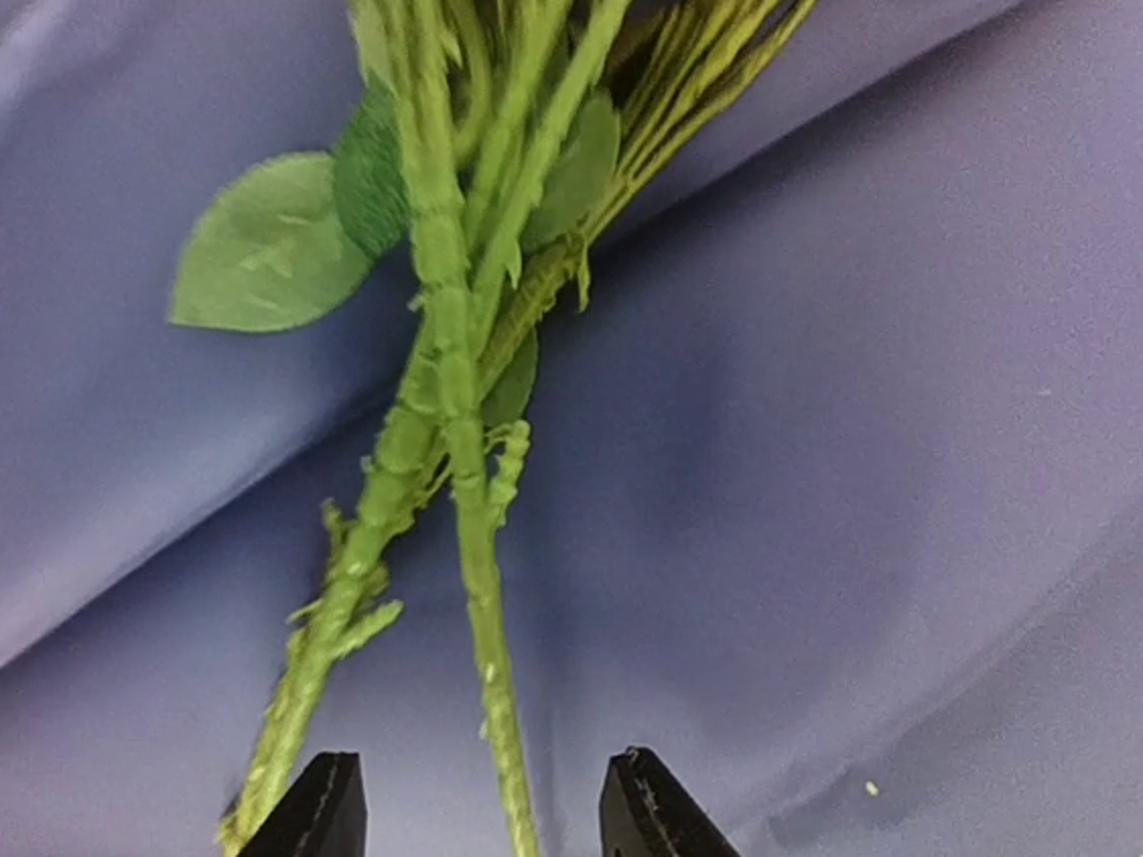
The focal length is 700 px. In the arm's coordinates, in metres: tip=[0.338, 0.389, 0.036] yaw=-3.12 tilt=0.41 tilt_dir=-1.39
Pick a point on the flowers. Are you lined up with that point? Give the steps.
Flowers: pixel (437, 350)
Where the gripper would land: (504, 692)
Offset right in the picture ≈ -0.010 m
Offset up in the picture ≈ 0.062 m
Picture right, in the arm's axes = (cos(yaw), sin(yaw)) = (cos(-3.12), sin(-3.12)) = (-1.000, -0.022)
Picture up, in the arm's axes = (-sin(yaw), cos(yaw)) = (0.022, -1.000)
Move = offset right * picture right + offset up * picture up = -0.010 * (-1.000, -0.022) + 0.062 * (0.022, -1.000) = (0.011, -0.062) m
New position = tip + move = (0.338, 0.389) + (0.011, -0.062) = (0.349, 0.327) m
Length of the move = sqrt(0.011^2 + (-0.062)^2) = 0.063 m
Lined up (within 0.02 m)? 0.063 >= 0.02, so no
